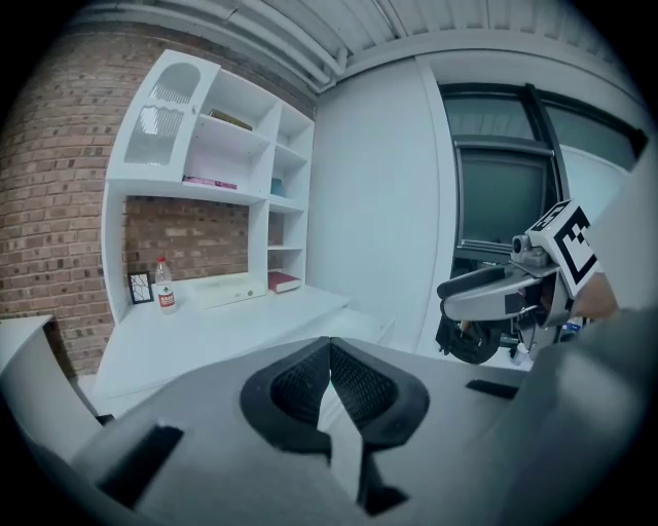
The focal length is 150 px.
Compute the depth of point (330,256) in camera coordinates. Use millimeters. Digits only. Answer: 1263
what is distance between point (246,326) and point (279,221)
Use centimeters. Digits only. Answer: 86.1
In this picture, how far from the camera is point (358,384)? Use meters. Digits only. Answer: 0.073
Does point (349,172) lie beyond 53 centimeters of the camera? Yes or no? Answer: yes
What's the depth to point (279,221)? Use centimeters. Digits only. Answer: 114.9
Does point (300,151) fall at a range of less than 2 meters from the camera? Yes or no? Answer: yes
